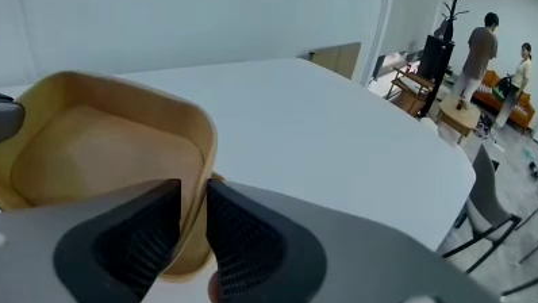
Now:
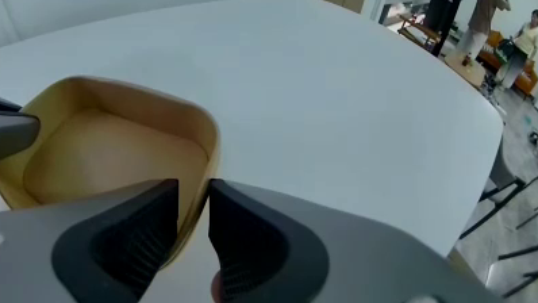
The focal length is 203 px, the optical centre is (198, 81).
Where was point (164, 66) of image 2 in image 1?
hidden
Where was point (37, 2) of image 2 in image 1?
[61, 49]
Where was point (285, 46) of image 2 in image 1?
[279, 115]
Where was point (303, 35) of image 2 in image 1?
[295, 104]
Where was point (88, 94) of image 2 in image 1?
moved
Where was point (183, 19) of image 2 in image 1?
[192, 82]
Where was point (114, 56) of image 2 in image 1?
hidden
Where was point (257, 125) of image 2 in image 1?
[252, 185]
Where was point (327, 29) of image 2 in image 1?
[317, 96]
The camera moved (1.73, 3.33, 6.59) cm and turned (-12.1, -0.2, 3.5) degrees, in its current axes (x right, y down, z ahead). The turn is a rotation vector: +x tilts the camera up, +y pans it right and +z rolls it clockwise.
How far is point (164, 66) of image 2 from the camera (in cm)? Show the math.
Same point in image 1: hidden, so can't triangulate
Depth ≈ 30.3 cm
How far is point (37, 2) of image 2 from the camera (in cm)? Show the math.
Same point in image 1: (61, 49)
Lens distortion: too large to triangulate
Depth ≈ 44.1 cm
